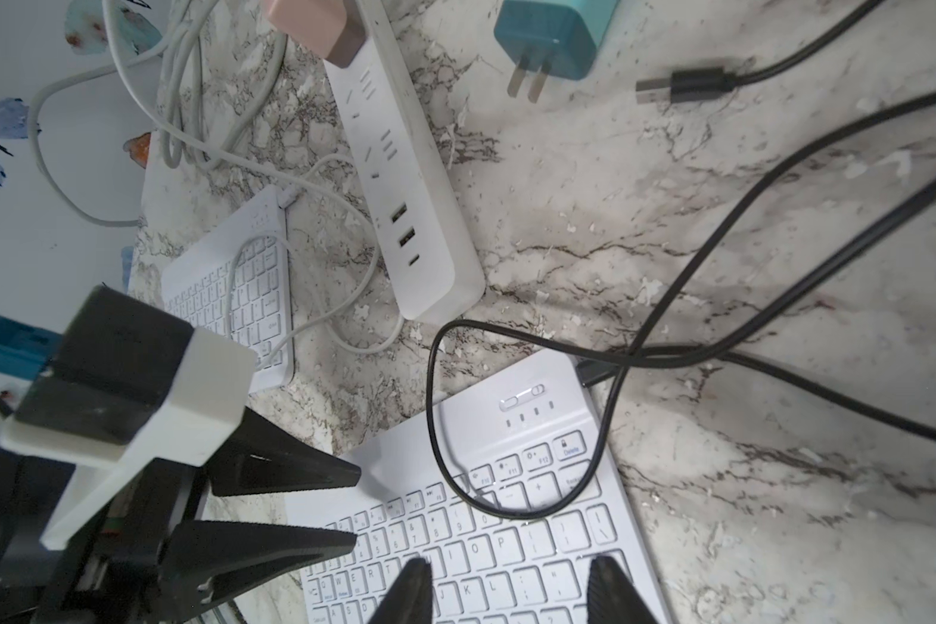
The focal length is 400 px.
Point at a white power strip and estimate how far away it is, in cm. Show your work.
Location: (413, 204)
Edges: (358, 50), (450, 319)
Apparent size = sqrt((450 - 358)^2 + (319 - 50)^2) = 284 px
Physical size ≈ 15.8 cm
Distance = focal length * physical size / apparent size = 400 * 15.8 / 284 = 22.3 cm
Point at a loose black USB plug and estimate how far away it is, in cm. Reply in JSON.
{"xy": [686, 83], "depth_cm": 14.7}
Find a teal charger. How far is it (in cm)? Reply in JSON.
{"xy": [549, 37], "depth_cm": 16.1}
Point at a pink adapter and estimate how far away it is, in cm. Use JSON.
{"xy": [320, 25], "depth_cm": 21.0}
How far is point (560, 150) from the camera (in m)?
0.186
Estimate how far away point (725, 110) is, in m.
0.148
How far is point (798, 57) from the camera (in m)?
0.135
